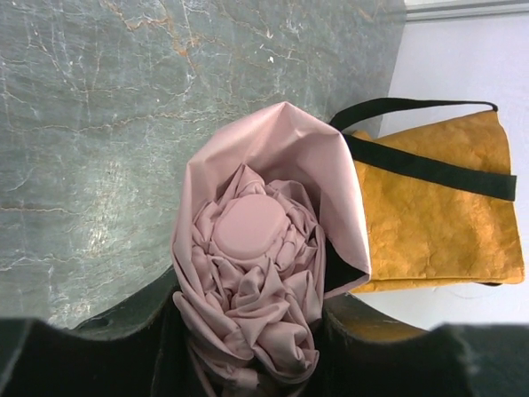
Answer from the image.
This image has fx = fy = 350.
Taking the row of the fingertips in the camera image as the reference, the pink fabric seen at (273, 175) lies above it.
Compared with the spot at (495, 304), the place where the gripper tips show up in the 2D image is higher.
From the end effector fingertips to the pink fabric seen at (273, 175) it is 56 mm.
